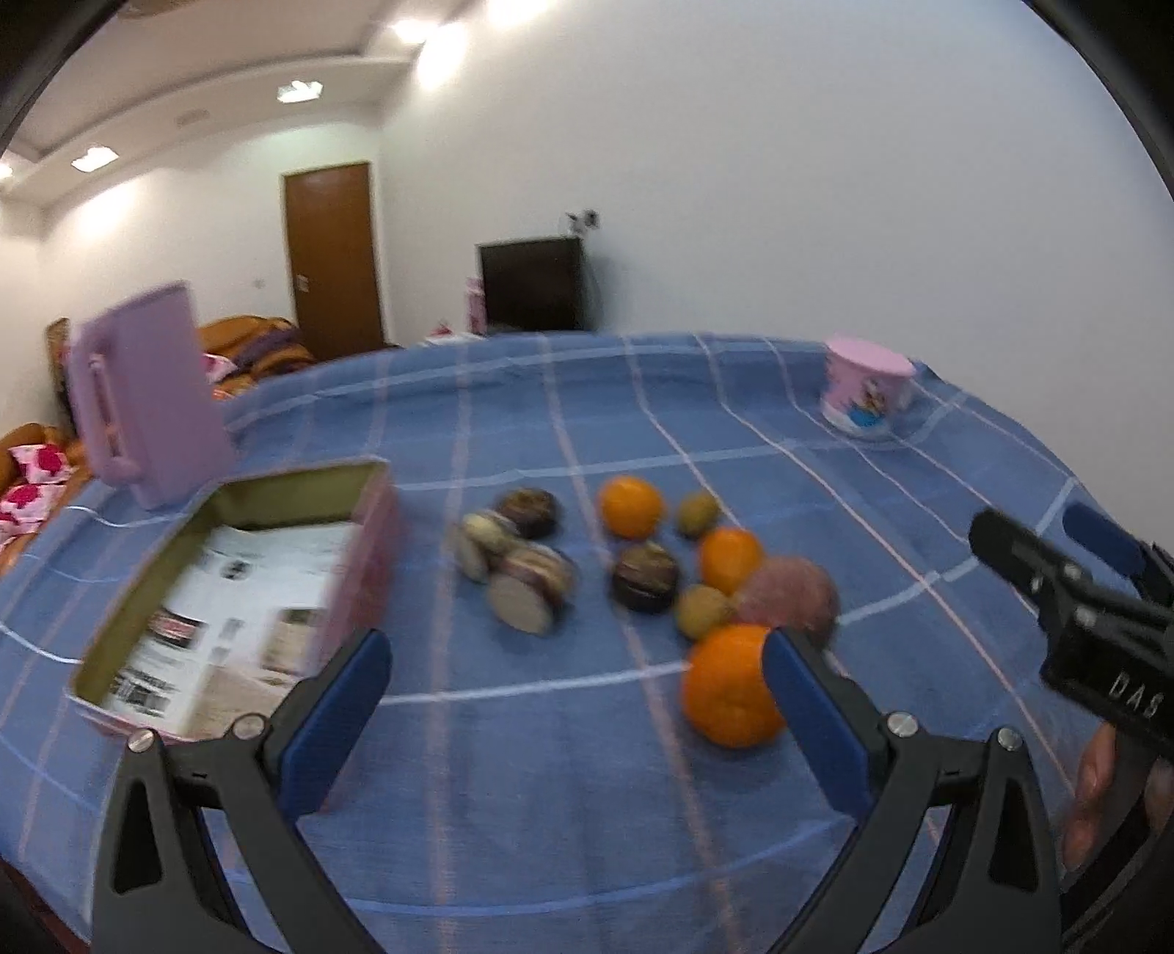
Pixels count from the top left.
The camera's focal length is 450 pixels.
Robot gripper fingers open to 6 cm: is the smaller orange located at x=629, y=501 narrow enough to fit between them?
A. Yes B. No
A
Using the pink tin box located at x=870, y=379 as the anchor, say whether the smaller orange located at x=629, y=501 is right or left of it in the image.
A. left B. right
A
